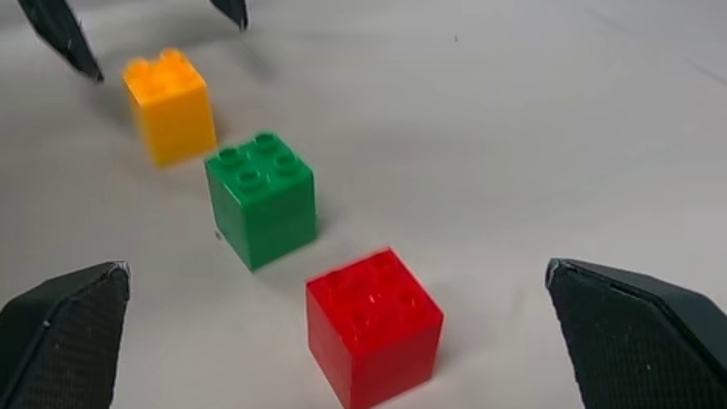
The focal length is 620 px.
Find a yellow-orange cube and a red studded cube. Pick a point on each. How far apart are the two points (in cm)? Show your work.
Yellow-orange cube: at (167, 90), depth ≈ 27.1 cm
Red studded cube: at (375, 323), depth ≈ 17.8 cm
Difference across the image ≈ 11.6 cm
Depth difference = 27.1 - 17.8 = 9.3 cm
Distance = √(difference across the image² + depth difference²) = √(11.6² + 9.3²) = 14.9 cm
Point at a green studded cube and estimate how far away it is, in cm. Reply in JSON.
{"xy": [263, 190], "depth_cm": 22.2}
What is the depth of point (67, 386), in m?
0.07
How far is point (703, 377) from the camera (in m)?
0.07
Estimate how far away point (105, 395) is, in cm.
8.8
